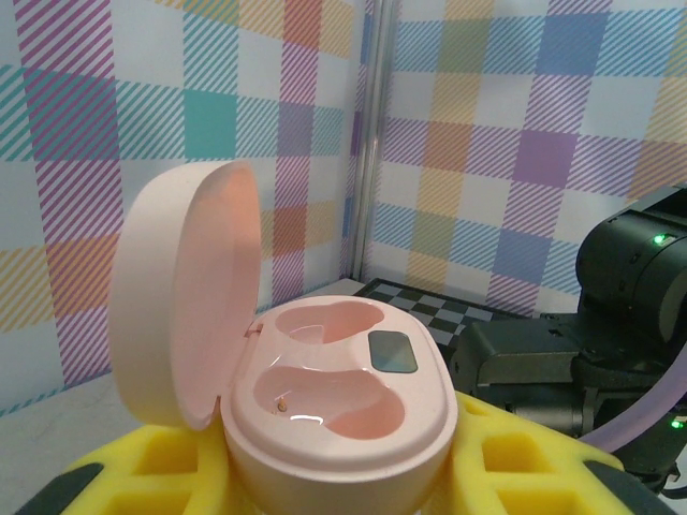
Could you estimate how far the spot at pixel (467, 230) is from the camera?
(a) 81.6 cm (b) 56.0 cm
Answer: (a) 81.6 cm
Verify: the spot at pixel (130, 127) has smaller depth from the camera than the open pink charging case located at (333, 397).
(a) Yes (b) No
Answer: (b) No
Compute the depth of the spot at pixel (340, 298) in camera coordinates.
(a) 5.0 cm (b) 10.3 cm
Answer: (b) 10.3 cm
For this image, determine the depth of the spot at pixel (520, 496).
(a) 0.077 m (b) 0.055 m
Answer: (b) 0.055 m
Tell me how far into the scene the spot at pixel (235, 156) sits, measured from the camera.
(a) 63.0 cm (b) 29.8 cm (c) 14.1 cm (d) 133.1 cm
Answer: (a) 63.0 cm
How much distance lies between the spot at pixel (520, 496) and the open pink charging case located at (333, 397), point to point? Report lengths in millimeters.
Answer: 30 mm
